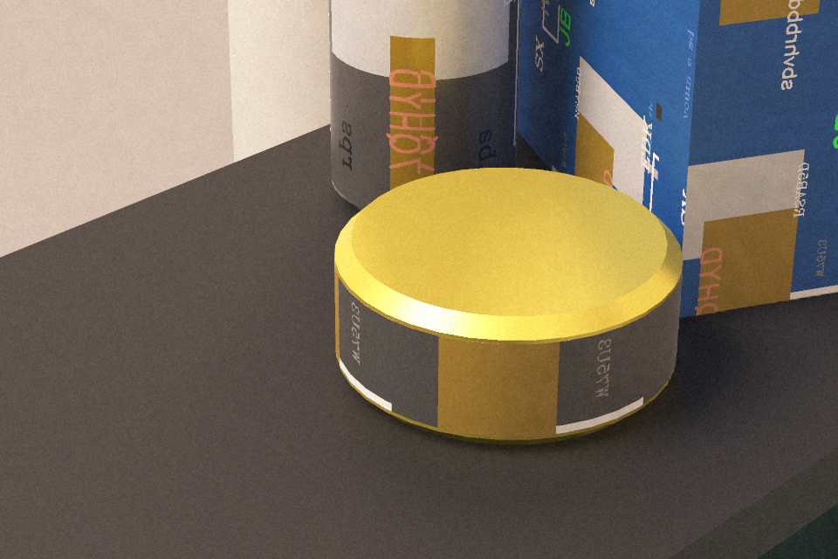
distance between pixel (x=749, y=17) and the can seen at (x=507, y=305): 10 centimetres
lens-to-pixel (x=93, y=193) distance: 342 centimetres
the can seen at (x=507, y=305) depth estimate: 51 centimetres
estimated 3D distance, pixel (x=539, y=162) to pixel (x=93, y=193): 281 centimetres
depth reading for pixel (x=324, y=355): 56 centimetres
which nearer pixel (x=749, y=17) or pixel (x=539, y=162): pixel (x=749, y=17)
